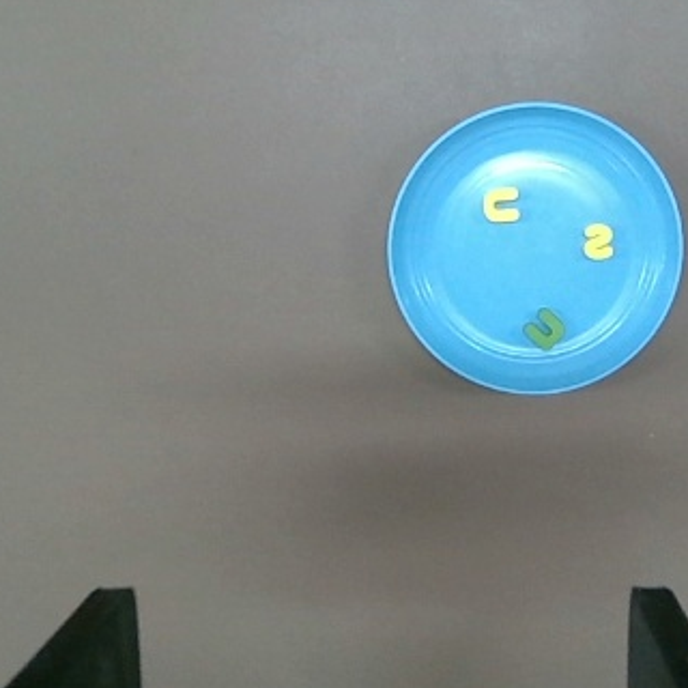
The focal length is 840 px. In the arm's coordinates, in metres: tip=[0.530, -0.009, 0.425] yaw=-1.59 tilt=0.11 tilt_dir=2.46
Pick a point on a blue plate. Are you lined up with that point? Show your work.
Blue plate: pixel (454, 271)
Spot straight below the gripper: (465, 273)
Error right in the image ≈ -0.008 m
Error up in the image ≈ 0.002 m
Image right, in the arm's axes = (cos(yaw), sin(yaw)) = (cos(-1.59), sin(-1.59)) = (-0.019, -1.000)
Image up, in the arm's axes = (-sin(yaw), cos(yaw)) = (1.000, -0.019)
Move = error right × image right + error up × image up = -0.008 × (-0.019, -1.000) + 0.002 × (1.000, -0.019) = (0.002, 0.008) m
Goal = tip + move = (0.530, -0.009) + (0.002, 0.008) = (0.532, -0.001) m
Distance to move = √(0.002² + 0.008²) = 0.008 m
Lined up (within 0.02 m)? 0.008 < 0.02, so yes
